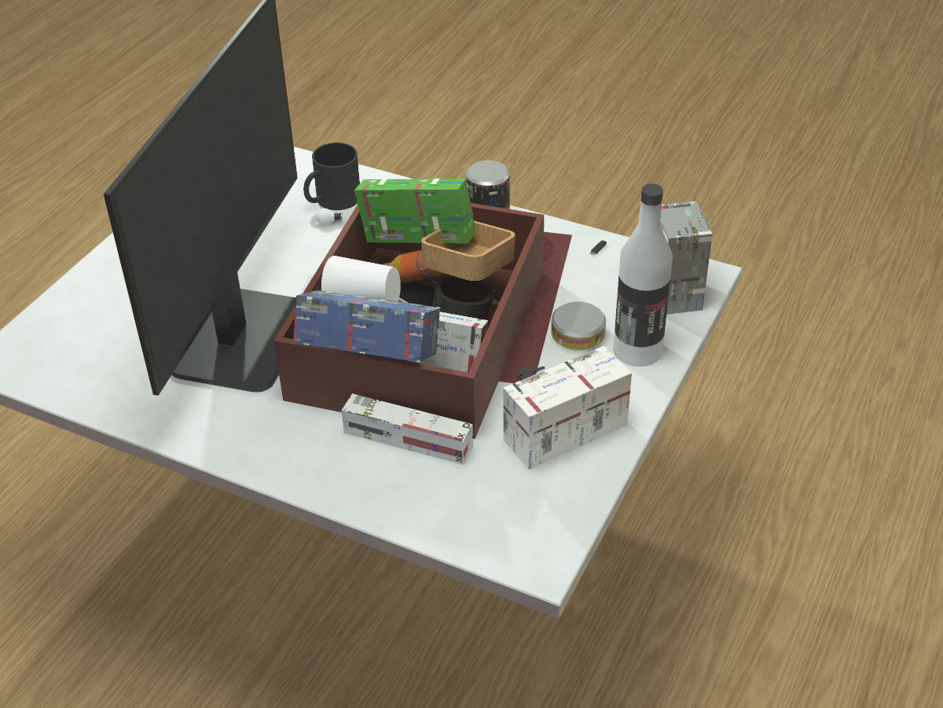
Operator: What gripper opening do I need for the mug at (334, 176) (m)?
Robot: 0.1 m.
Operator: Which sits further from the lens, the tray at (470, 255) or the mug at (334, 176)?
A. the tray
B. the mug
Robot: B. the mug
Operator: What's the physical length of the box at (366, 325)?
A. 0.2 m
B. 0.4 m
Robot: A. 0.2 m
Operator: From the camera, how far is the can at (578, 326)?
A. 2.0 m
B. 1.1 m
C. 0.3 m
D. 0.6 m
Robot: A. 2.0 m
